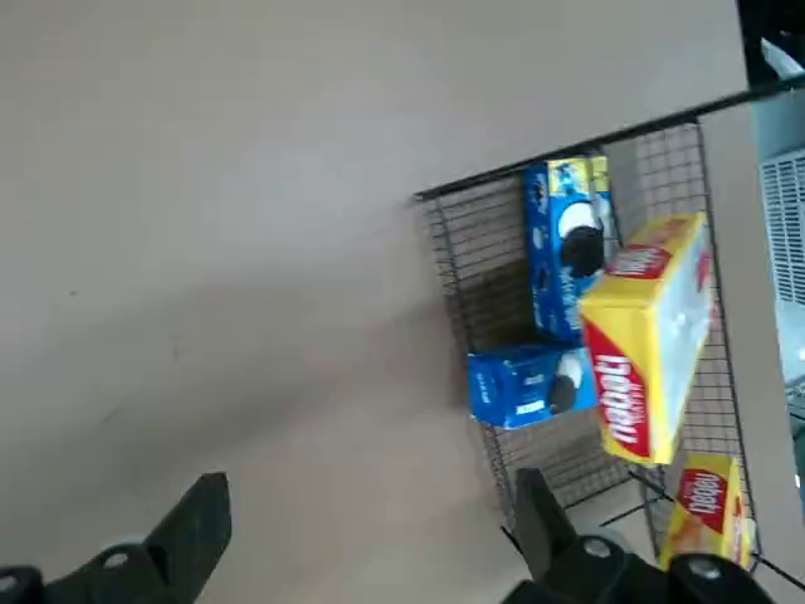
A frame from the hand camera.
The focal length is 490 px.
<question>How far would the fingers have to move in a straight line to touch the big yellow box at pixel (642, 346)? I need it in inches. No need to be exact. Leave out the unit.</question>
<answer>6</answer>
<question>How far would the fingers have to move in a straight line to touch the smaller yellow box at pixel (707, 507)? I need it in inches. No need to be exact. Leave out the unit.</question>
<answer>13</answer>
<question>How far would the fingers have to move in a straight line to touch the black rack at pixel (484, 269)? I need it in inches. No need to be exact. Leave out the unit.</question>
<answer>15</answer>
